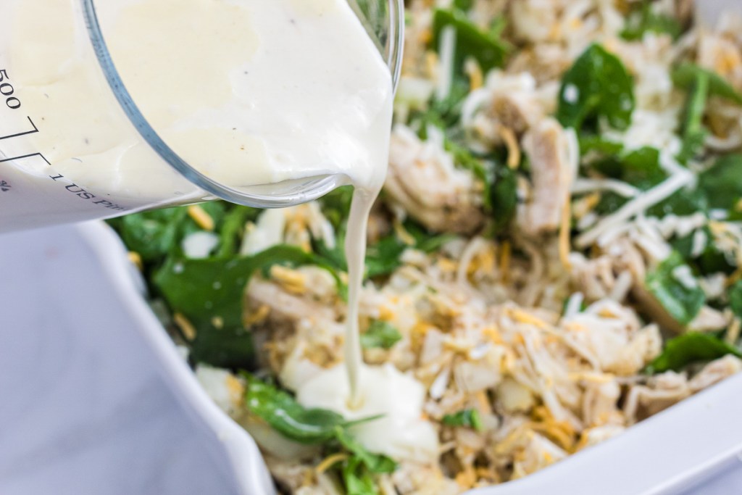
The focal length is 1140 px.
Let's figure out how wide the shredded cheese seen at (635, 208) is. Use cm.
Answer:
Around 0.3 cm, I'd say.
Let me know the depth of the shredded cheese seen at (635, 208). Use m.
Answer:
I'd say 0.282 m.
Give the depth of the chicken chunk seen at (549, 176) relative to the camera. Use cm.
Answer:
It's 27.9 cm away.
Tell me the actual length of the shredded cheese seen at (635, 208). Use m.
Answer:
It's about 0.033 m long.
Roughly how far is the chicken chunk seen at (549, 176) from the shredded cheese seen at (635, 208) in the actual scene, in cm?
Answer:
It's about 2.3 cm.
